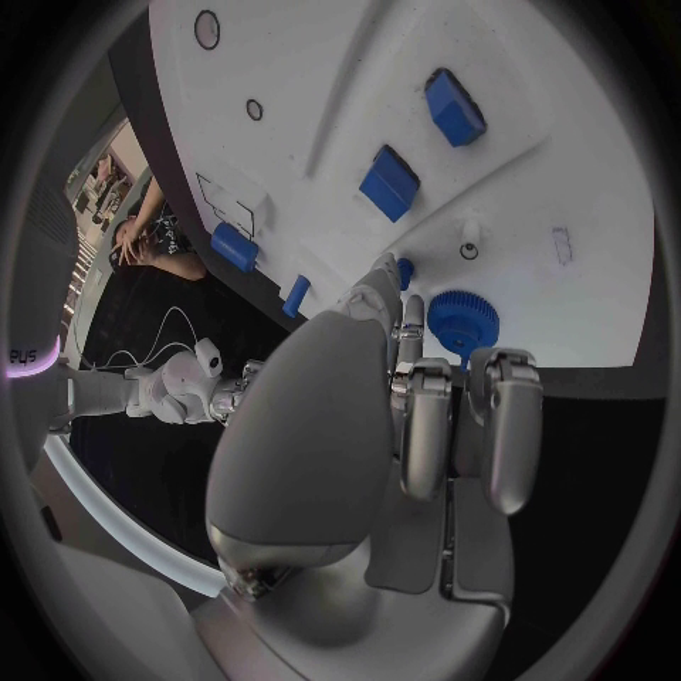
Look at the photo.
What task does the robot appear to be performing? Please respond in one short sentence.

The robot appears to be handling or sorting parts on a board.

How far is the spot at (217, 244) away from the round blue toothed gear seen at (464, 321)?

282 mm

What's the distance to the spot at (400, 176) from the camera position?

73 mm

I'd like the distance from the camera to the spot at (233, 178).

127 mm

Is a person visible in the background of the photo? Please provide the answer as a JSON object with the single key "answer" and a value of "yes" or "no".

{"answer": "yes"}

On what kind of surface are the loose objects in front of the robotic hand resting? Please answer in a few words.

A white board or tabletop

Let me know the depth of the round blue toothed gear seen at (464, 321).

135 mm

